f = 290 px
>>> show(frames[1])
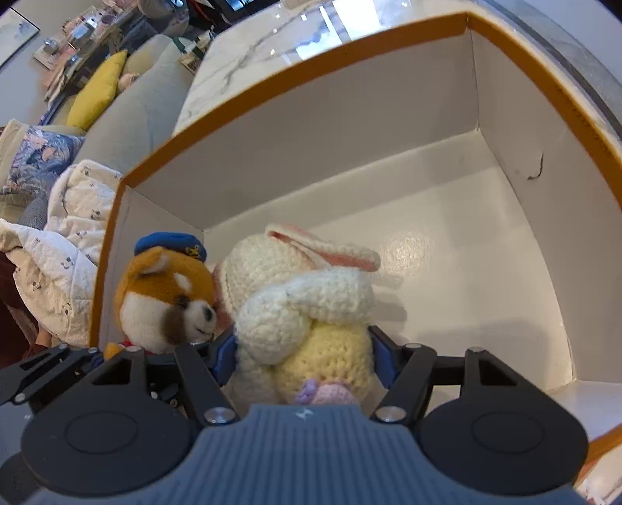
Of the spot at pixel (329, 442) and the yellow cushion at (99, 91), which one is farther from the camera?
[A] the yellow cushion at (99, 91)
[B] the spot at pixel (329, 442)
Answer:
[A]
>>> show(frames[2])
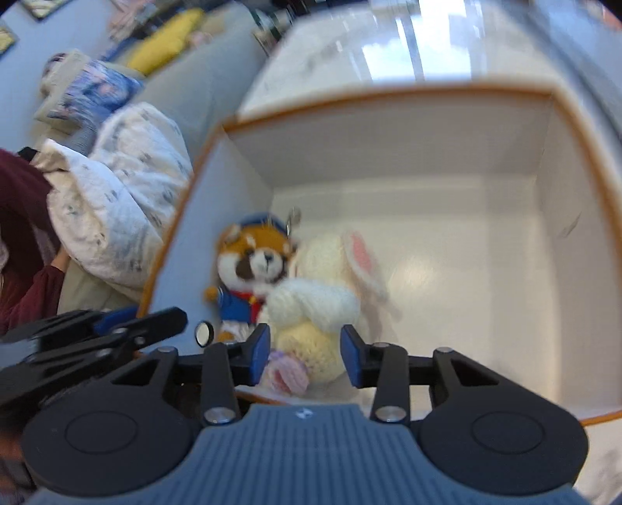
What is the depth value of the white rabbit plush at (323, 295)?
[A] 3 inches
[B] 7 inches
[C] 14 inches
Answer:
[B]
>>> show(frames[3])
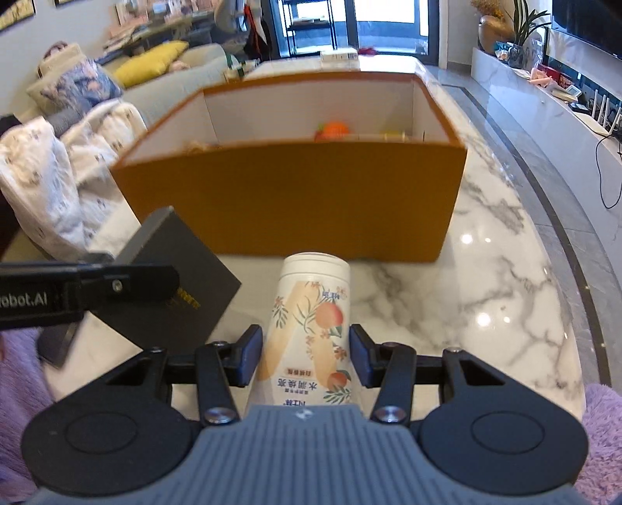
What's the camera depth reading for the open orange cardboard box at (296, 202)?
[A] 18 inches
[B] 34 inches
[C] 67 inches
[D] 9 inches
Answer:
[D]
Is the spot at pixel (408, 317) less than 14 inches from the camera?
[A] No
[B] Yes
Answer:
[B]
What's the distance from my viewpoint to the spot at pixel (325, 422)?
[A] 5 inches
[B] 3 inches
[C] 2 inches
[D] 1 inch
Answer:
[C]
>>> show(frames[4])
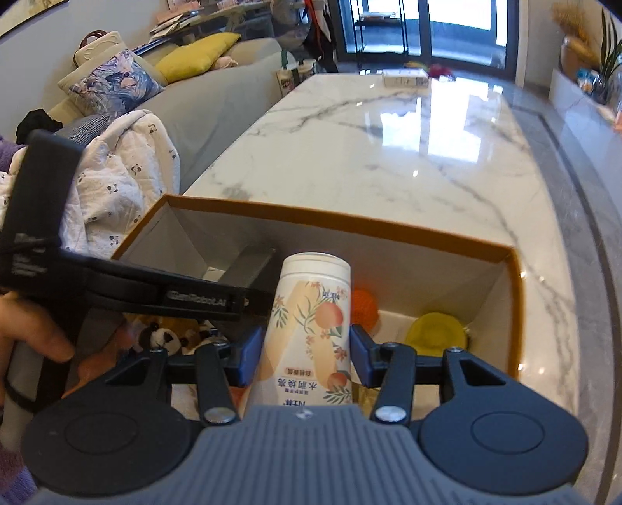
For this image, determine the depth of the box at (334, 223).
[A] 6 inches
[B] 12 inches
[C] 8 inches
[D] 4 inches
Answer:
[C]
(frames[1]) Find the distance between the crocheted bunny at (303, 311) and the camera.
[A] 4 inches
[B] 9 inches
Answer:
[A]
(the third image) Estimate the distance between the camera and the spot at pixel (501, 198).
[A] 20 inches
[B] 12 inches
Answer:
[B]
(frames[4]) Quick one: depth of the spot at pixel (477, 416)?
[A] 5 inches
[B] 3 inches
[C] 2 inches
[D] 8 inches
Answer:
[C]
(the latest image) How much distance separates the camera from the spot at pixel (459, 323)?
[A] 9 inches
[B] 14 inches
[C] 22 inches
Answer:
[A]
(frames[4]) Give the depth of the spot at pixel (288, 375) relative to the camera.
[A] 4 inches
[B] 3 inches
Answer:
[A]
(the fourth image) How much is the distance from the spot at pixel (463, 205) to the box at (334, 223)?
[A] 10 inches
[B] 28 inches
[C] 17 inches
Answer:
[A]
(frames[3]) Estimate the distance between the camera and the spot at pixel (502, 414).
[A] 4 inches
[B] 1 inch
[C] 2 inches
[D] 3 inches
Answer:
[C]
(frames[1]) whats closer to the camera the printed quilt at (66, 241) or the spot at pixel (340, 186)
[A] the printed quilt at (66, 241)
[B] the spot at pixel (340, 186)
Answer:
[B]
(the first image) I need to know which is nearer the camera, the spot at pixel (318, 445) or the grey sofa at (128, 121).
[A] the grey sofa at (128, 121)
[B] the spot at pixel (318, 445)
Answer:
[B]
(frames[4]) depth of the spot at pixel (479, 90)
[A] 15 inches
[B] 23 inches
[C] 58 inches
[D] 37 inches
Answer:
[B]
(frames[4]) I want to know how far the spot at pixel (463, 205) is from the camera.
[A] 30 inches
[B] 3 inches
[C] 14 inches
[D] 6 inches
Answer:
[C]
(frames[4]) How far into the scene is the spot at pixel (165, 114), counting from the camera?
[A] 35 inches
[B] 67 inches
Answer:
[A]
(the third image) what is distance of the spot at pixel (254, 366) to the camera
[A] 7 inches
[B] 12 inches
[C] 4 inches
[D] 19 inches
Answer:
[C]
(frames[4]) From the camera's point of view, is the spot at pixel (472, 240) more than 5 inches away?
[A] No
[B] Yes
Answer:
[B]
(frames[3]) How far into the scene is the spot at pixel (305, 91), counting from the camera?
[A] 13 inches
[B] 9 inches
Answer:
[A]
